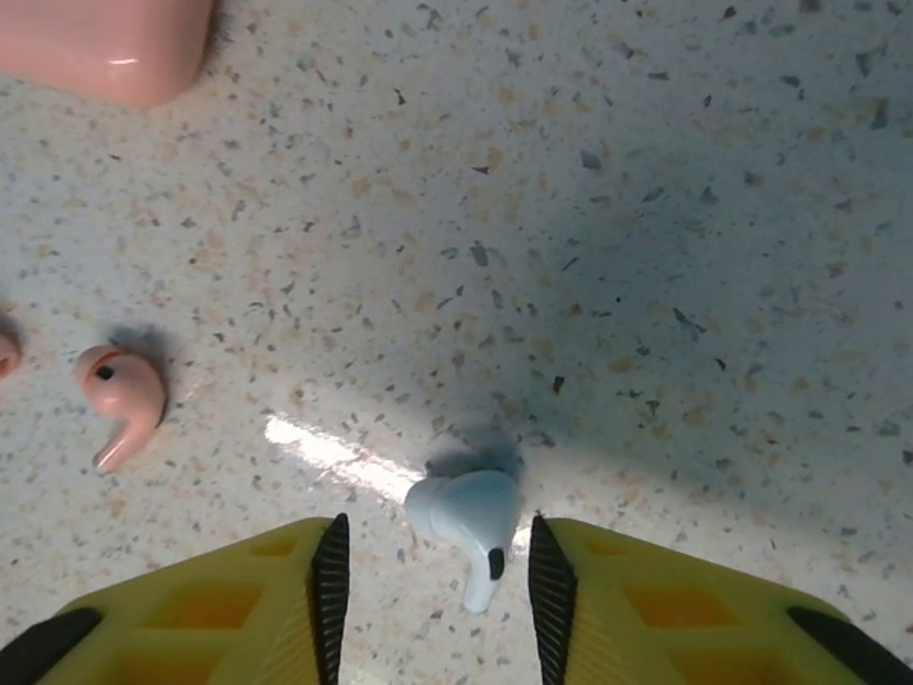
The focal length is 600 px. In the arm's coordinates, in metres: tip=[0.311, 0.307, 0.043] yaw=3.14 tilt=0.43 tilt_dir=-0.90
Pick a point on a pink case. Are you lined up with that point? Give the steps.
Pink case: at (111, 28)
Spot straight below the gripper: (467, 496)
Offset right in the picture ≈ -0.065 m
Offset up in the picture ≈ 0.088 m
Picture right, in the arm's axes = (cos(yaw), sin(yaw)) = (cos(3.14), sin(3.14)) = (-1.000, 0.002)
Picture up, in the arm's axes = (-sin(yaw), cos(yaw)) = (-0.002, -1.000)
Move = offset right · picture right + offset up · picture up = -0.065 · (-1.000, 0.002) + 0.088 · (-0.002, -1.000) = (0.065, -0.088) m
Goal = tip + move = (0.311, 0.307) + (0.065, -0.088) = (0.376, 0.219) m
Distance to move = √(0.065² + (-0.088)²) = 0.109 m
Lined up (within 0.02 m)? 0.109 ≥ 0.02, so no
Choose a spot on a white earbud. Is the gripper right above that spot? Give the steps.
White earbud: at (468, 511)
Spot straight below the gripper: (467, 496)
Offset right in the picture ≈ 0.000 m
Offset up in the picture ≈ -0.003 m
Picture right, in the arm's axes = (cos(yaw), sin(yaw)) = (cos(3.14), sin(3.14)) = (-1.000, 0.002)
Picture up, in the arm's axes = (-sin(yaw), cos(yaw)) = (-0.002, -1.000)
Move = offset right · picture right + offset up · picture up = 0.000 · (-1.000, 0.002) + (-0.003) · (-0.002, -1.000) = (0.000, 0.003) m
Goal = tip + move = (0.311, 0.307) + (0.000, 0.003) = (0.311, 0.310) m
Distance to move = √(0.000² + 0.003²) = 0.003 m
Lined up (within 0.02 m)? 0.003 < 0.02, so yes
